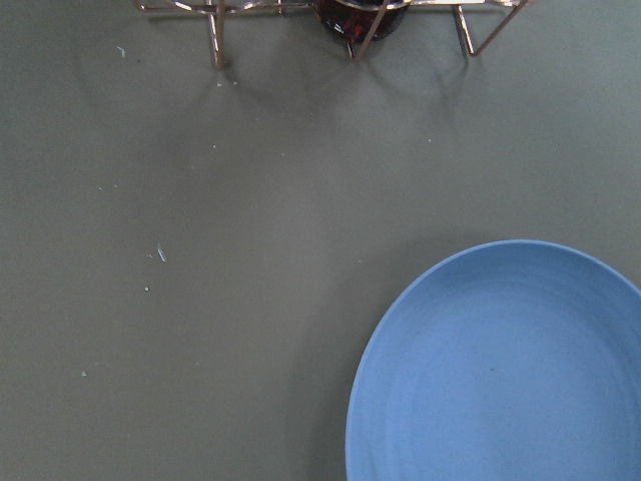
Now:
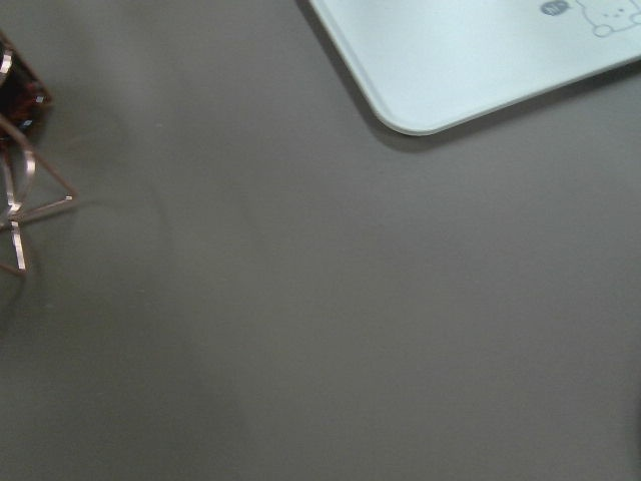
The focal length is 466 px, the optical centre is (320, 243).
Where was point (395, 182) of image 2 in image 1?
out of view
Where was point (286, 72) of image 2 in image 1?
out of view
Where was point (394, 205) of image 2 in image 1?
out of view
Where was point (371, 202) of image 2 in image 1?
out of view
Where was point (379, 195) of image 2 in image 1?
out of view
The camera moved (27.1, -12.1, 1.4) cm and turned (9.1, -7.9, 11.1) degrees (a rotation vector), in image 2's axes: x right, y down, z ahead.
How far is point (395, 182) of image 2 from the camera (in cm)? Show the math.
In image 1: out of view, so can't triangulate
Depth by eye ~ 34.5 cm
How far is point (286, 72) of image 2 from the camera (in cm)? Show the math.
In image 1: out of view, so can't triangulate
Depth by eye ~ 38.4 cm
